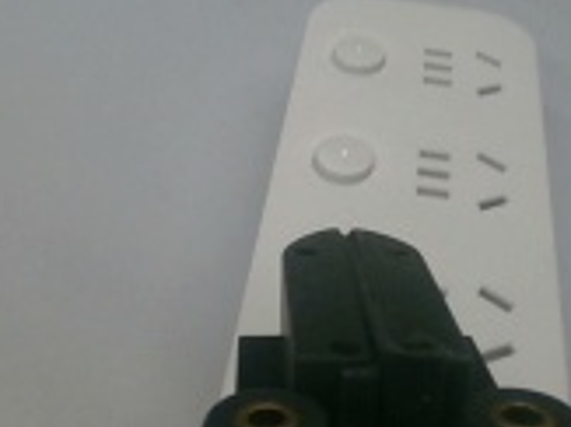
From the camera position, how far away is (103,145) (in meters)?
0.234

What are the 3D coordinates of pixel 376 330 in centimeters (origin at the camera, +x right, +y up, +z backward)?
(1.0, -1.2, -8.0)

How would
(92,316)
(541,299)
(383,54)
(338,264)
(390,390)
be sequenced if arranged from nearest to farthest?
(390,390)
(338,264)
(541,299)
(92,316)
(383,54)

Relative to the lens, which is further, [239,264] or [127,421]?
[239,264]

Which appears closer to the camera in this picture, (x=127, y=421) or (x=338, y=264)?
(x=338, y=264)

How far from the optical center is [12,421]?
6.76 inches

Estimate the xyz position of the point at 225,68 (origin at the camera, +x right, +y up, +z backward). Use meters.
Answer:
(-0.021, 0.050, -0.264)

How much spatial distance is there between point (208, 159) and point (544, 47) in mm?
137

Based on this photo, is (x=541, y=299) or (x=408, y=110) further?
(x=408, y=110)

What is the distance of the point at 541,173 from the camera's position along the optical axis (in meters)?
0.197

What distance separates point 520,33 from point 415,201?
81 mm

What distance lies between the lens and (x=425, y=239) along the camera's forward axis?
18.0cm

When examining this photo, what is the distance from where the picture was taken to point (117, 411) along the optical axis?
6.91 inches

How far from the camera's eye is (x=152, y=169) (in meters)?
0.229

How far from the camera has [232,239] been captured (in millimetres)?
213

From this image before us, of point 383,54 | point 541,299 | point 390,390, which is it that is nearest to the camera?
point 390,390

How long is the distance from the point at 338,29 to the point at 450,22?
0.116 ft

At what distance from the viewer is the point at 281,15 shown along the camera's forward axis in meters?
0.286

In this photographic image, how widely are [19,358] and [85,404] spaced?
0.022 m

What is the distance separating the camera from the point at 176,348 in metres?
0.188

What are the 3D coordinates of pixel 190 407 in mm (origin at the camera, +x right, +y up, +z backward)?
(-22, -46, -178)

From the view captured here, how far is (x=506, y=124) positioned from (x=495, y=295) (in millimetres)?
59

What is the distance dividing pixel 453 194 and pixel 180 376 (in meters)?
0.081
